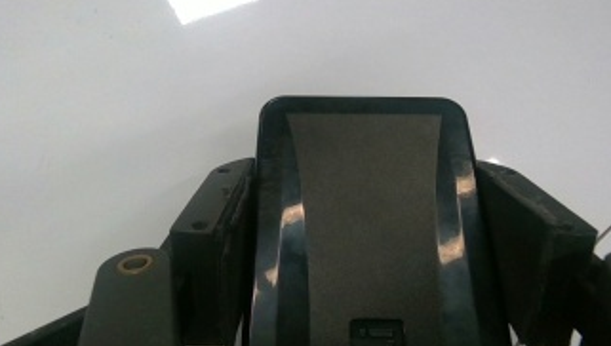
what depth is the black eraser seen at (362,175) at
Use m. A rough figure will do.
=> Around 0.09 metres.
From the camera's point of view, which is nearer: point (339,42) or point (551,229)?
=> Point (551,229).
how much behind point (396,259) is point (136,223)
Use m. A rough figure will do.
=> Around 0.04 metres.
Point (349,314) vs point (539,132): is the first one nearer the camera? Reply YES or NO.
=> YES.
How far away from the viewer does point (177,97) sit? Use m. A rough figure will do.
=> Around 0.14 metres.
